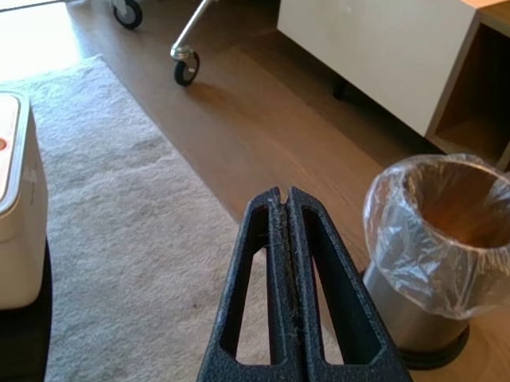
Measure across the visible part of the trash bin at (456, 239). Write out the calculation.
Physical span ≈ 25.7 cm
Endpoints: (395, 163), (508, 304)
Span in pixels = √((508 - 395)² + (304 - 163)²) = 181 px
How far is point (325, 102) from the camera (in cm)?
148.8
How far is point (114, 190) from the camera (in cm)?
116.5
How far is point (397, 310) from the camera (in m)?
0.867
